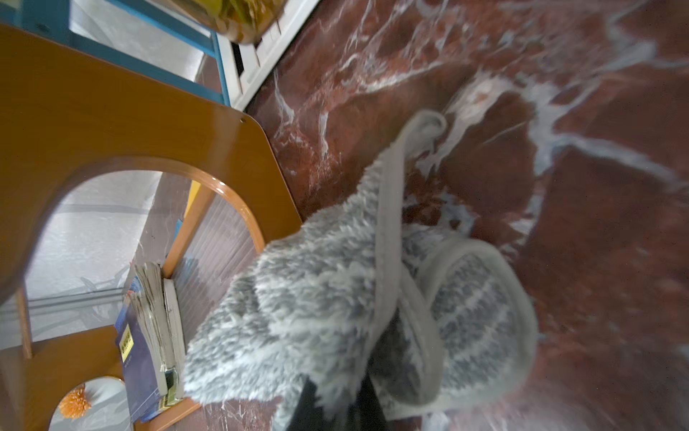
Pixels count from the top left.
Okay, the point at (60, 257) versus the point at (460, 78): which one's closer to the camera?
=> The point at (460, 78)
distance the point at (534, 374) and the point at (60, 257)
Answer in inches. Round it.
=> ~34 inches
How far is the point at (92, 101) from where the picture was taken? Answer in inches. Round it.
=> ~5 inches
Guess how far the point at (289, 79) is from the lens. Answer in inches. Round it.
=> ~8 inches
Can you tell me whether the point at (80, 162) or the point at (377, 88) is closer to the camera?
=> The point at (80, 162)
